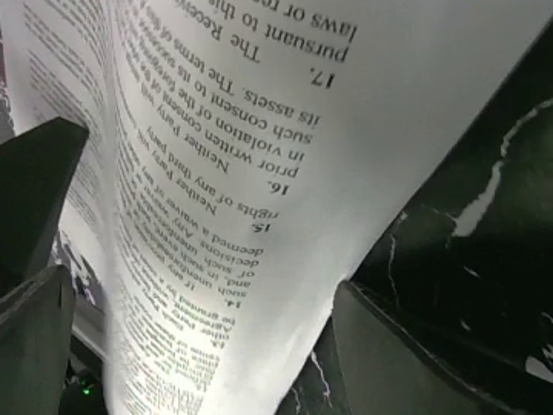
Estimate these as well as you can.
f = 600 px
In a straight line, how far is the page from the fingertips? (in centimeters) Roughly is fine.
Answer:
about 7 centimeters
